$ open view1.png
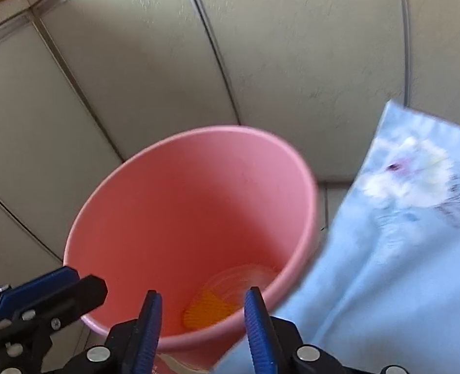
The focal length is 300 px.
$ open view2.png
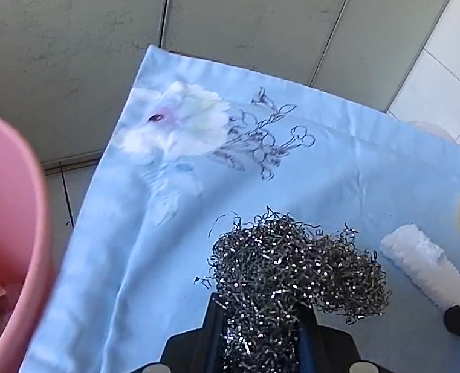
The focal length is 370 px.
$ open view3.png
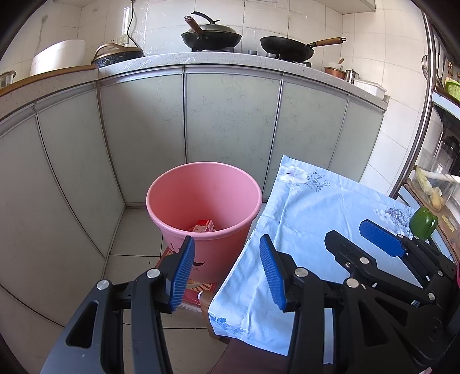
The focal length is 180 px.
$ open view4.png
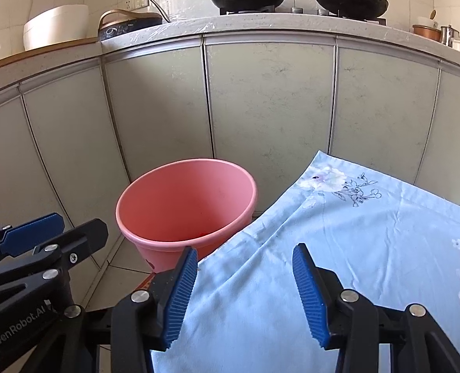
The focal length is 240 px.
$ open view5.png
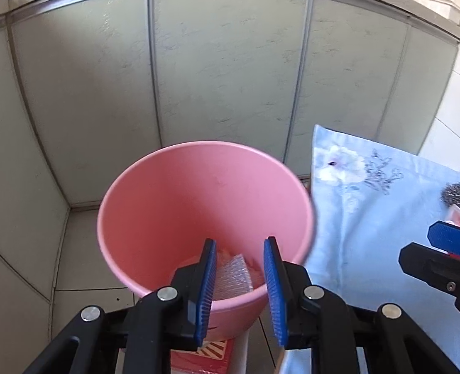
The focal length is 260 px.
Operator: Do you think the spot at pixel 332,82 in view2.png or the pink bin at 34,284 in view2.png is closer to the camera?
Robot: Depth-wise, of the spot at pixel 332,82 in view2.png and the pink bin at 34,284 in view2.png, the nearer is the pink bin at 34,284 in view2.png.
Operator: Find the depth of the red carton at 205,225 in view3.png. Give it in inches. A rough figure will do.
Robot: From where the picture was taken, the red carton at 205,225 in view3.png is about 18 inches away.
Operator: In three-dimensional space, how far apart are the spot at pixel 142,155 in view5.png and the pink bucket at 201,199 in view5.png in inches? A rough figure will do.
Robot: In the real scene, the spot at pixel 142,155 in view5.png and the pink bucket at 201,199 in view5.png are separated by 17 inches, point to point.
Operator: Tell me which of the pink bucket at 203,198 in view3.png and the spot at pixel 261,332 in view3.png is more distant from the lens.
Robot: Measured from the camera, the farther of the pink bucket at 203,198 in view3.png and the spot at pixel 261,332 in view3.png is the pink bucket at 203,198 in view3.png.
